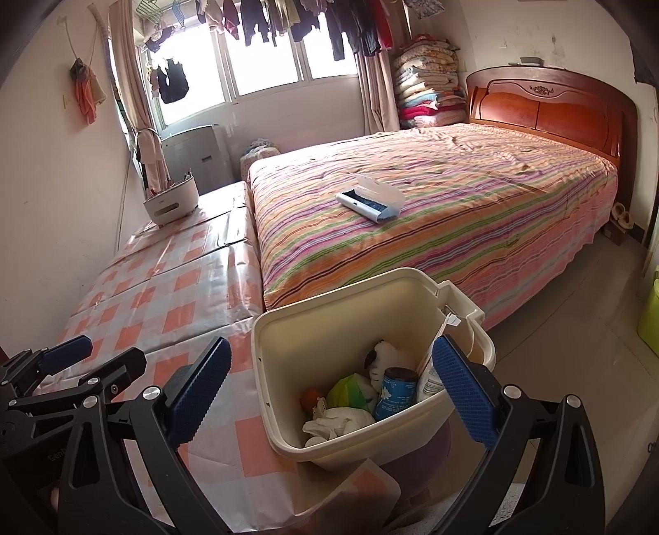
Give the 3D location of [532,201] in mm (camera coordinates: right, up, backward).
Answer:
(496, 171, -460)

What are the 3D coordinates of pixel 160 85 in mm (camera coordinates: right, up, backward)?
(-1244, 1347, -1142)

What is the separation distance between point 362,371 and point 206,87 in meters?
2.94

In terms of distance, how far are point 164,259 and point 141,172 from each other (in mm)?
1385

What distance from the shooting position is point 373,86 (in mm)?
2204

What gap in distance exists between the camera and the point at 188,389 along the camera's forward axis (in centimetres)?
7.1

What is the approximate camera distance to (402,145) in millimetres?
1019

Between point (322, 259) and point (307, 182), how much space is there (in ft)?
1.47

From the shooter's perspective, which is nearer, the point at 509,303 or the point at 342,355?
the point at 342,355

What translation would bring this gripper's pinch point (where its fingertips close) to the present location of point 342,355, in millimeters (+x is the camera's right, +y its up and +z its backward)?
(15, -80, -206)

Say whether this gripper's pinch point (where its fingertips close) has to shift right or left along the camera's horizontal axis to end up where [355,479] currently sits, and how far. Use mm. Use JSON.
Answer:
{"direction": "right", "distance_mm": 24}

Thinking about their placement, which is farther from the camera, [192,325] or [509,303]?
[509,303]

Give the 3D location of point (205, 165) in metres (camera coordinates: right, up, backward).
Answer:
(-1.069, 0.898, -1.842)

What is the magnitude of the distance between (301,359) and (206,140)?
6.998ft

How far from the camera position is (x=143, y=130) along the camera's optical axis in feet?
3.88

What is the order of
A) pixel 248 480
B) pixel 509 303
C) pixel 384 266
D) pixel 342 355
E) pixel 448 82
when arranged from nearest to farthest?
1. pixel 248 480
2. pixel 342 355
3. pixel 384 266
4. pixel 509 303
5. pixel 448 82

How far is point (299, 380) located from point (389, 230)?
0.882 feet

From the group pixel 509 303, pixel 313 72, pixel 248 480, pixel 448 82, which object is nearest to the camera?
pixel 248 480

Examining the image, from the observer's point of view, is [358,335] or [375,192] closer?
[358,335]

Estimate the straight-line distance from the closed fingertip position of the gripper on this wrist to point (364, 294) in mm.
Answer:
178

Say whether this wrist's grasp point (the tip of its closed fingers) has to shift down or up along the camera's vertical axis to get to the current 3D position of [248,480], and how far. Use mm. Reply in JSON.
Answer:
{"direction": "down", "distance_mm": 126}

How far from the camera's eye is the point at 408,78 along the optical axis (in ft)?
6.39

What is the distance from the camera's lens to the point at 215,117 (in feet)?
6.88

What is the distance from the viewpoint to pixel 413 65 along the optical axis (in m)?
1.81

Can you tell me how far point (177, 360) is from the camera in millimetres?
255

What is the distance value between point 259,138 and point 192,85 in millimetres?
1039

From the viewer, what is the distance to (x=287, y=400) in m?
0.27
